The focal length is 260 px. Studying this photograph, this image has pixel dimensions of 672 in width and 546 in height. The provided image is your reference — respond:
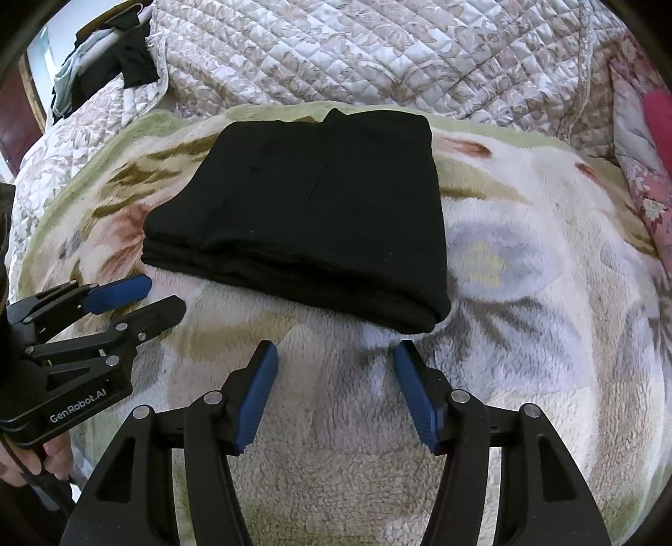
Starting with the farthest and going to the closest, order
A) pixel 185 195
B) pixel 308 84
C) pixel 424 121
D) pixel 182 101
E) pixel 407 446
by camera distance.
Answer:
pixel 182 101
pixel 308 84
pixel 424 121
pixel 185 195
pixel 407 446

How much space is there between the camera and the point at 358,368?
0.11 metres

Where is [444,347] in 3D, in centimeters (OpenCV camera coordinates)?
(5.4, 3.3, 11.5)

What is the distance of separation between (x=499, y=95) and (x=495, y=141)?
0.12 m

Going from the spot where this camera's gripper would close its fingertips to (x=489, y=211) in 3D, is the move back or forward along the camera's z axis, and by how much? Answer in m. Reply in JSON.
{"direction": "forward", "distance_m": 0.028}

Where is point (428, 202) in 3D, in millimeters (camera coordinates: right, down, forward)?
(53, -44, 133)

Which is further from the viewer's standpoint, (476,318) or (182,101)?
(182,101)

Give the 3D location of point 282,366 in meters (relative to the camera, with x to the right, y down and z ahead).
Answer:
(-0.024, 0.040, 0.116)

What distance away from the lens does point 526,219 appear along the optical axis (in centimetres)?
15.1

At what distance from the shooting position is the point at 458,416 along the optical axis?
65 mm

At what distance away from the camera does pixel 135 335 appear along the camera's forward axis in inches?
3.98

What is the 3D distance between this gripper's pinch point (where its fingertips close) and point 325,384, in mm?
23

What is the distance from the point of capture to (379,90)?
297mm

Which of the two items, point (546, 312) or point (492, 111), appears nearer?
point (546, 312)

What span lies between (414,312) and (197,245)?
0.12 m

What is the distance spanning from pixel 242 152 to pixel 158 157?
0.18 meters

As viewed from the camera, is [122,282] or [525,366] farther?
[122,282]

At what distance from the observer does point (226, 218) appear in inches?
5.42

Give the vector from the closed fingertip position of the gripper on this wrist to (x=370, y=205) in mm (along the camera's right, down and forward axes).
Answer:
(19, -78, 8)

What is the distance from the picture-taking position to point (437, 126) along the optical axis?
0.810 ft

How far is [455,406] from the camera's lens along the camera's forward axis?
0.223ft

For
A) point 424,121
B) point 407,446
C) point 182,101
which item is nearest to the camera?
point 407,446

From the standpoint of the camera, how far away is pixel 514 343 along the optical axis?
10.8cm

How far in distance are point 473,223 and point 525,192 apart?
8.3 centimetres

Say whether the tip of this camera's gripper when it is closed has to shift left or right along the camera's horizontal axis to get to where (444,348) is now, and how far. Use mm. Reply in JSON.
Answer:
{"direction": "right", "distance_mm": 53}
